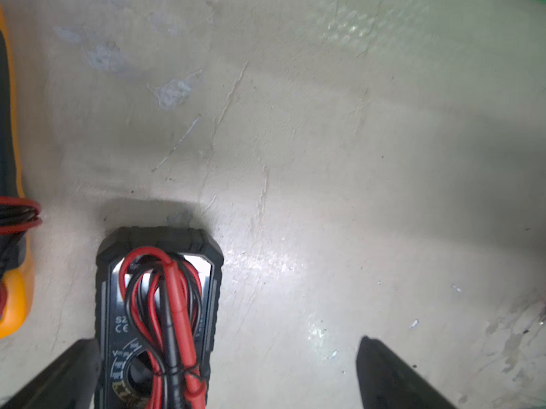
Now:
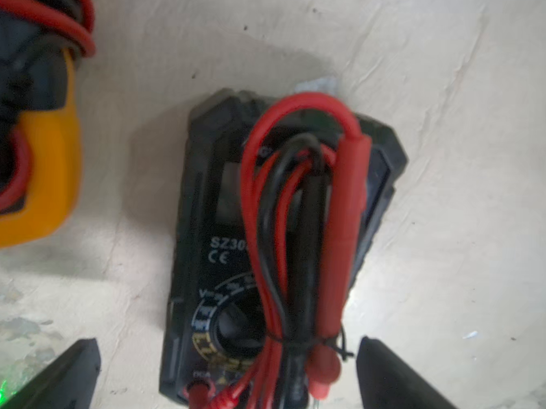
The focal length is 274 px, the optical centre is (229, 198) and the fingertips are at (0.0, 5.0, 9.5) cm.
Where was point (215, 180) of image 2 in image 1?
[114, 285]
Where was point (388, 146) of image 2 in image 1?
[206, 254]
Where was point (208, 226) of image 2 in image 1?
[113, 311]
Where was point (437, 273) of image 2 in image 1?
[293, 313]
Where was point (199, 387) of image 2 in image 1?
out of view
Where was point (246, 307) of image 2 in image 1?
[144, 359]
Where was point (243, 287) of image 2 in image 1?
[141, 345]
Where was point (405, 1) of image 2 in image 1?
[219, 168]
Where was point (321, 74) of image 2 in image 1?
[182, 208]
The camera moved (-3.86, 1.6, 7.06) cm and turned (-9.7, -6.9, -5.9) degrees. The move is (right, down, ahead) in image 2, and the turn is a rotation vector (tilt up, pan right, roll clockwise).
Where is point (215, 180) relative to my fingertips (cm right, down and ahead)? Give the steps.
In image 1: (114, 285)
Lens distortion: small
With the camera's turn undone = (114, 285) rotated by (9.7, 6.9, 5.9) degrees = (149, 224)
Disparity in x = 149 - 215 = -66 px
Pixels from centre = 149 - 229 = -80 px
Depth = (focal length * move right - pixels from centre * move ahead) / disparity = (274 * (-3.86) - (-80) * 7.06) / (-66) = (-1057.64 - (-564.8)) / (-66) = -492.84 / (-66) = 7.5 cm
Right of the camera = (x - centre x) * depth / focal length = (215 - 229) * 7.5 / 274 = -0.4 cm
Down from the camera = (y - centre y) * depth / focal length = (180 - 198) * 7.5 / 274 = -0.5 cm
Offset = (right, down, depth) - fingertips = (-0.4, -0.5, 7.5) - (0.0, 5.0, 9.5) = (-0.4, -5.5, -2.0) cm
Between the fingers? no
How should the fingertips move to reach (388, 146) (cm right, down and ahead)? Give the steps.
In image 1: (206, 254)
Lens distortion: small
With the camera's turn undone = (206, 254) rotated by (9.7, 6.9, 5.9) degrees = (236, 206)
Disparity in x = 236 - 388 = -152 px
Pixels from centre = 236 - 229 = 7 px
Depth = (focal length * move right - pixels from centre * move ahead) / disparity = (274 * (-3.86) - 7 * 7.06) / (-152) = (-1057.64 - 49.42) / (-152) = -1107.06 / (-152) = 7.3 cm
Right of the camera = (x - centre x) * depth / focal length = (388 - 229) * 7.3 / 274 = 4.2 cm
Down from the camera = (y - centre y) * depth / focal length = (146 - 198) * 7.3 / 274 = -1.4 cm
Offset = (right, down, depth) - fingertips = (4.2, -1.4, 7.3) - (0.0, 5.0, 9.5) = (4.2, -6.4, -2.2) cm
Between the fingers? no
